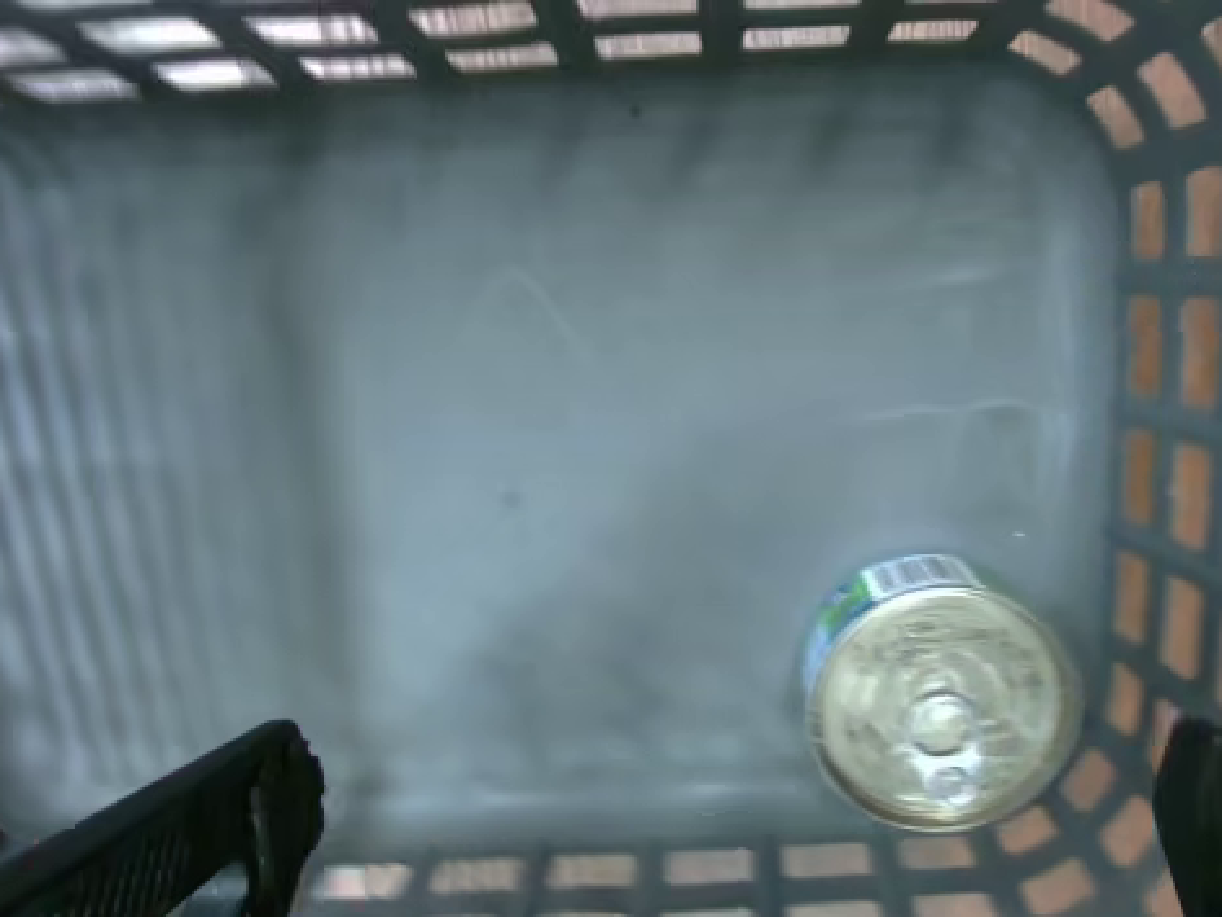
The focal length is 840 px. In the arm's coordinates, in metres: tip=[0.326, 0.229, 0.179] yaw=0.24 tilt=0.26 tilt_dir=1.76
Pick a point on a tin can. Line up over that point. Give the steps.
Tin can: pixel (941, 685)
Spot straight below the gripper: (728, 476)
Gap right in the picture ≈ 0.060 m
Gap up in the picture ≈ -0.054 m
Picture right, in the arm's axes = (cos(yaw), sin(yaw)) = (cos(0.24), sin(0.24)) = (0.971, 0.238)
Picture up, in the arm's axes = (-sin(yaw), cos(yaw)) = (-0.238, 0.971)
Move = gap right × picture right + gap up × picture up = 0.060 × (0.971, 0.238) + (-0.054) × (-0.238, 0.971) = (0.071, -0.038) m
New position = tip + move = (0.326, 0.229) + (0.071, -0.038) = (0.397, 0.191) m
Length of the move = √(0.071² + (-0.038)²) = 0.081 m
Lined up to begin with (within 0.02 m)? 0.081 ≥ 0.02, so no
